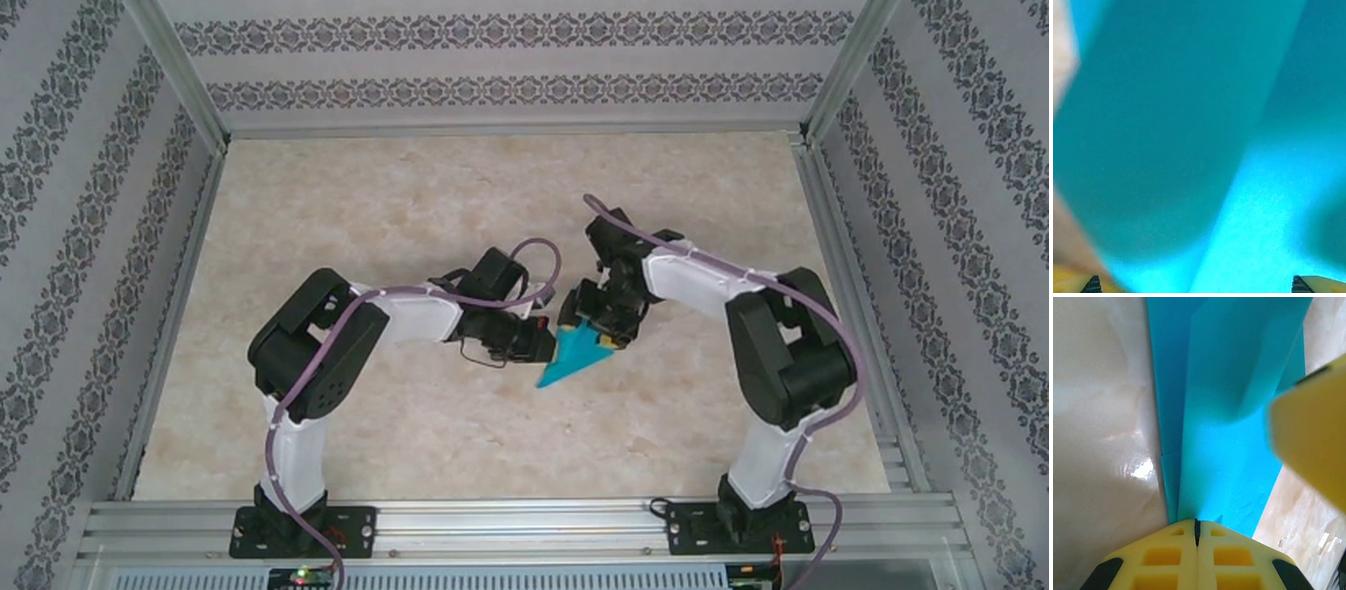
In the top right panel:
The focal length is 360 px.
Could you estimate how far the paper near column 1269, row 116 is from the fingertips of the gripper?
roughly 0.048 m
